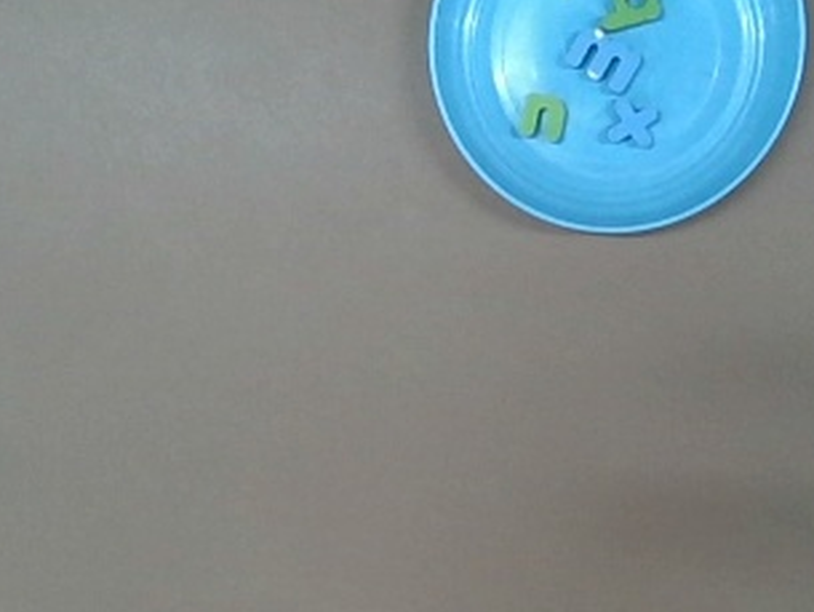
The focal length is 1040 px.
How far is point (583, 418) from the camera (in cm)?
61.1
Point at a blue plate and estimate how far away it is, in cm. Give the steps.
Pixel: (620, 22)
Endpoints: (431, 38), (804, 38)
Apparent size = 804 − 431 = 373 px
Physical size ≈ 19.9 cm
Distance = focal length × physical size ÷ apparent size = 1040 × 19.9 ÷ 373 = 55.5 cm
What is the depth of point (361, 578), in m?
0.636
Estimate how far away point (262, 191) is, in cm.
59.7
